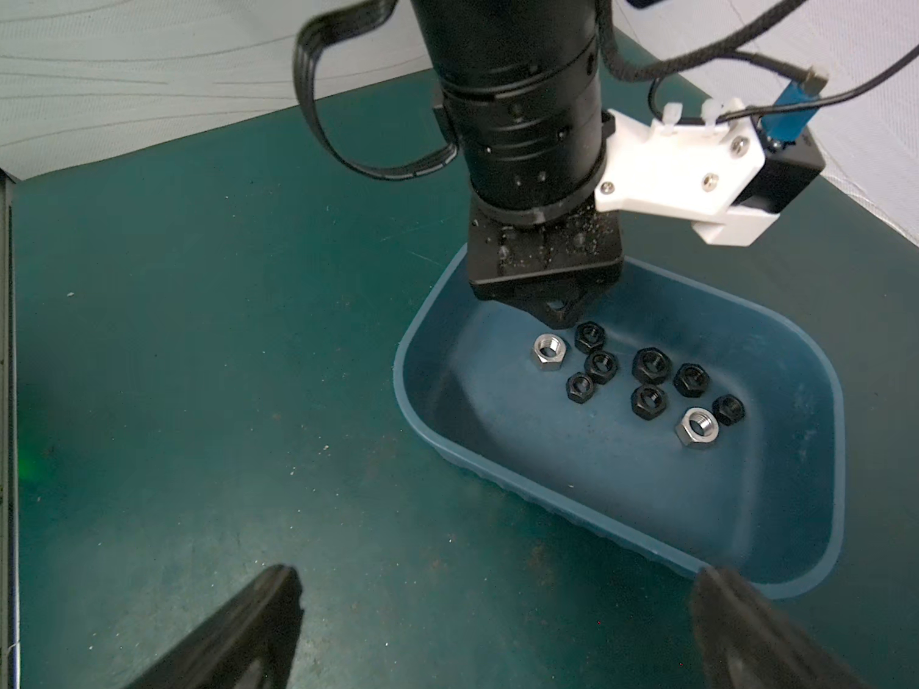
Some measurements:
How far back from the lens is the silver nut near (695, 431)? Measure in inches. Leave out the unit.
11.7
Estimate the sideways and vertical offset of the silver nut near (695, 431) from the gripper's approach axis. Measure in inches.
5.8 to the right, 3.5 down
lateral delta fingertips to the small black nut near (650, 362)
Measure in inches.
4.9 to the right
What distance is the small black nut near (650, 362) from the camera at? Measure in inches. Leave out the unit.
12.5
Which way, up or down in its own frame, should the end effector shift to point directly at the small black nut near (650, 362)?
down
